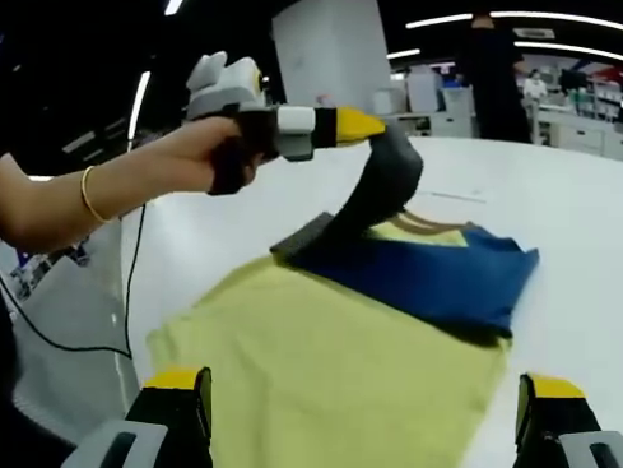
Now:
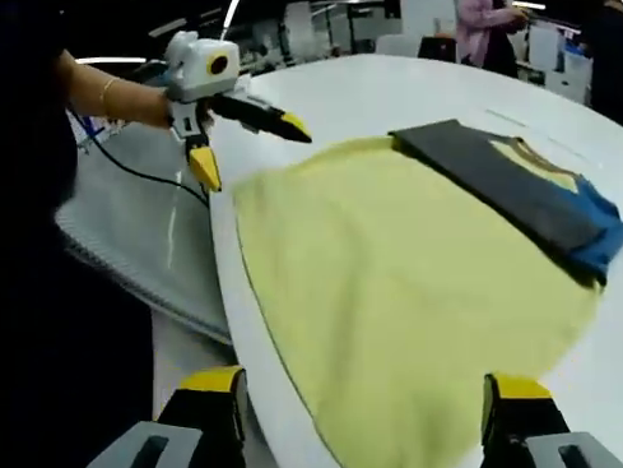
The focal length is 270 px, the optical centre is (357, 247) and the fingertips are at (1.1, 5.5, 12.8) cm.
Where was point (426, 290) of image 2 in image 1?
[325, 410]
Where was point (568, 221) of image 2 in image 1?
[460, 284]
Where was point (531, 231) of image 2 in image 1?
[422, 312]
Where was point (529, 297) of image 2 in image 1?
[428, 384]
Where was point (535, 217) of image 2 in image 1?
[424, 295]
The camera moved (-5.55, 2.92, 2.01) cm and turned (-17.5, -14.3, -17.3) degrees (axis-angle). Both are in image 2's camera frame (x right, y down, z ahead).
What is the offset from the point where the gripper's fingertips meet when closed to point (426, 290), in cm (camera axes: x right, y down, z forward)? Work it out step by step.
Same point in image 1: (325, 410)
Lens distortion: too large to triangulate
Depth by eye: about 19.7 cm
Right of the camera: about 5.2 cm
Down from the camera: about 3.2 cm
From the fingertips = (right, down, depth) - fingertips = (5.2, 3.2, 19.7) - (1.1, 5.5, 12.8) = (4.1, -2.3, 6.9) cm
If I closed now, would that point be between the fingertips? no
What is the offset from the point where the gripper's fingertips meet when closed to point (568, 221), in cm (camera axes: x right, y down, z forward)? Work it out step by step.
Same point in image 1: (460, 284)
Lens distortion: too large to triangulate
Depth by eye: about 21.8 cm
Right of the camera: about 22.2 cm
Down from the camera: about -2.7 cm
From the fingertips = (right, down, depth) - fingertips = (22.2, -2.7, 21.8) - (1.1, 5.5, 12.8) = (21.1, -8.2, 9.0) cm
If I closed now, would that point be between the fingertips? no
